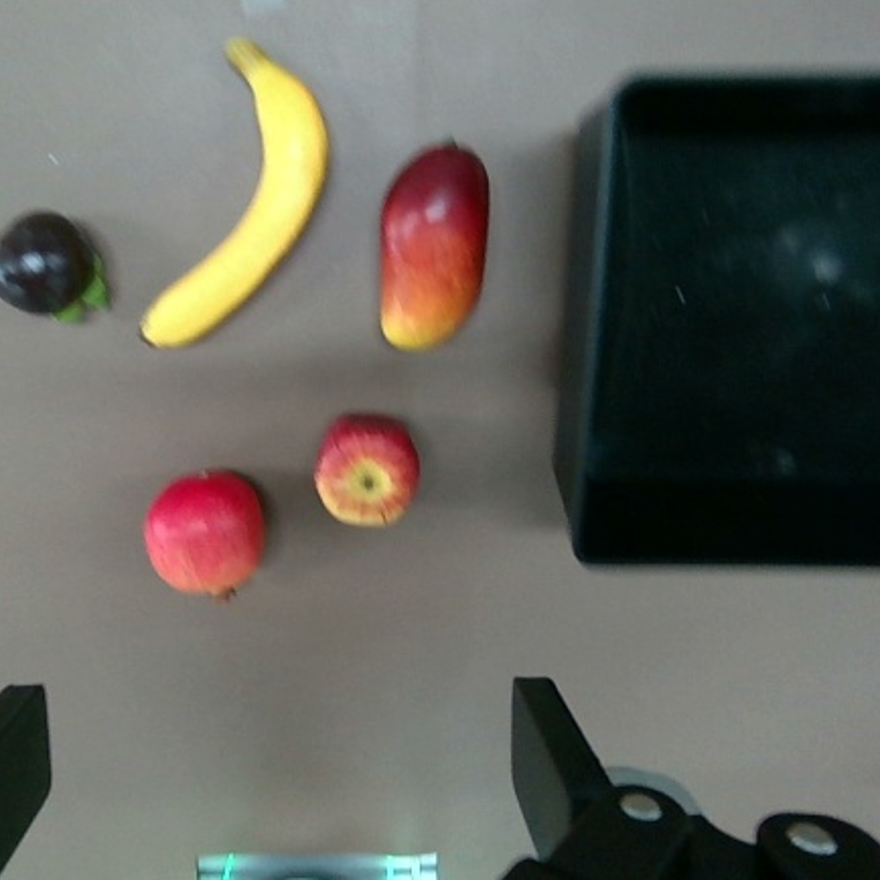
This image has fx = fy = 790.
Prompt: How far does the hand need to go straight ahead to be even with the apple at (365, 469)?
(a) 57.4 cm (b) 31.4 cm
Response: (b) 31.4 cm

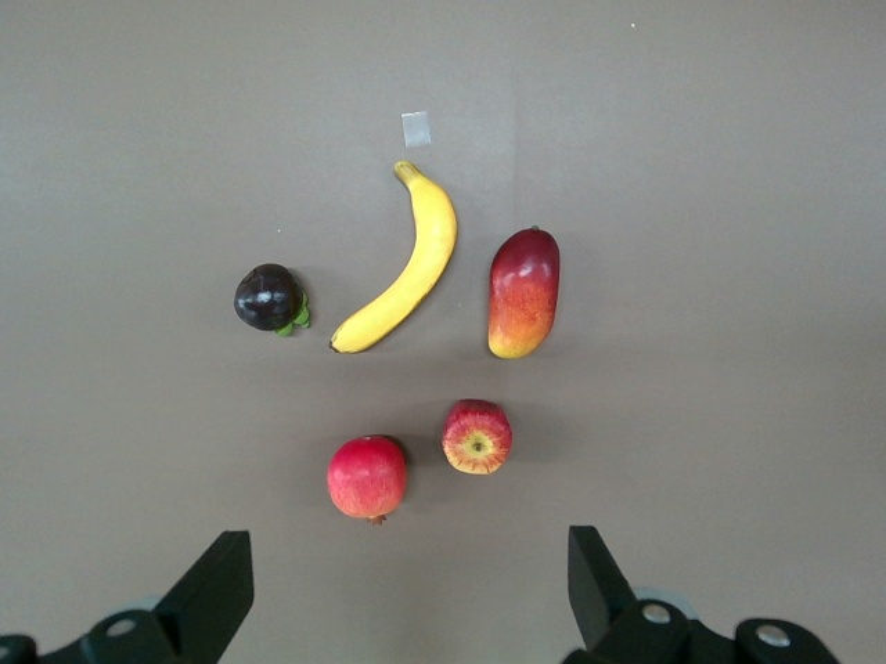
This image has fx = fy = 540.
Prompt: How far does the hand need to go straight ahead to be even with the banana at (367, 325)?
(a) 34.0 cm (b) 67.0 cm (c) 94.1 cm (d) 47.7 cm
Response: (a) 34.0 cm

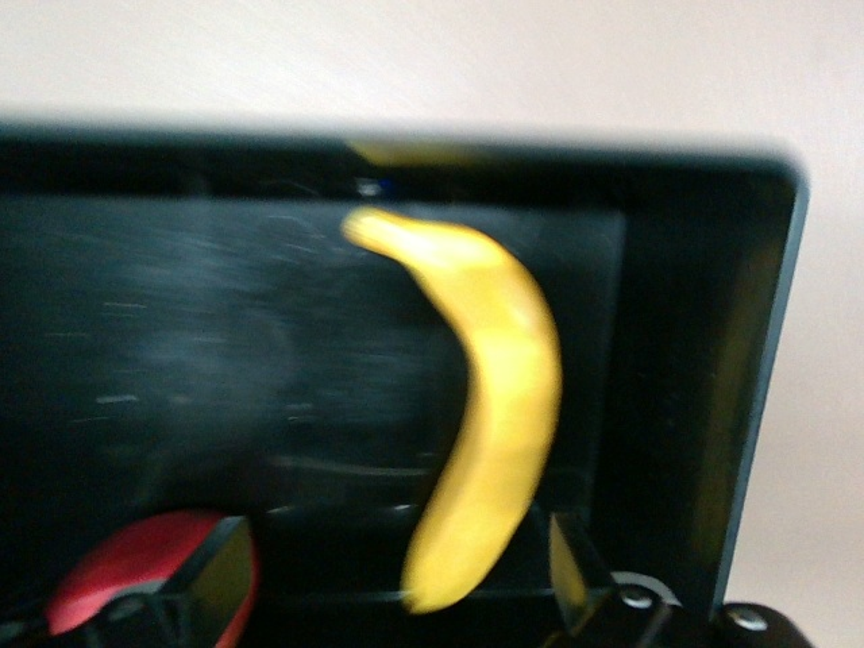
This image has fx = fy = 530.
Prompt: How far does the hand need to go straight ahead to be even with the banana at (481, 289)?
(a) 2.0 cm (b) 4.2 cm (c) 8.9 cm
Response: (b) 4.2 cm

